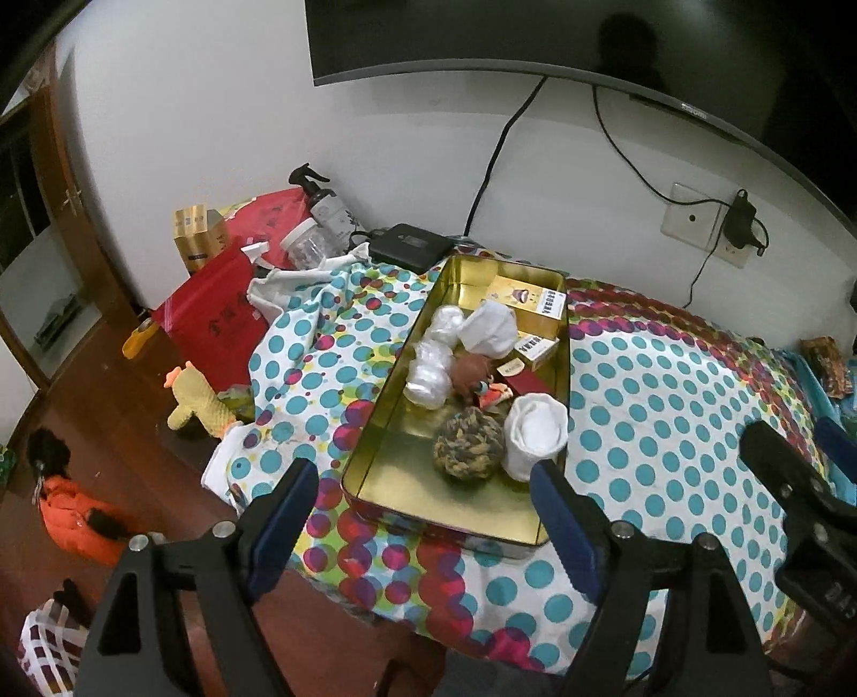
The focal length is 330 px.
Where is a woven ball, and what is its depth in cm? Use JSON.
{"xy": [471, 441], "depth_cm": 23.5}
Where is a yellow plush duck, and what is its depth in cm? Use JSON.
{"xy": [194, 395], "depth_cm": 45.1}
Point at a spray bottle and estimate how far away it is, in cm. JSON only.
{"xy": [328, 209], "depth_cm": 49.4}
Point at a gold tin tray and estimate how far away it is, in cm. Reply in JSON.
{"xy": [394, 485], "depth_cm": 26.5}
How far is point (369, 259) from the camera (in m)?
0.48
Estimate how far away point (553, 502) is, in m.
0.09
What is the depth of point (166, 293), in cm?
117.5
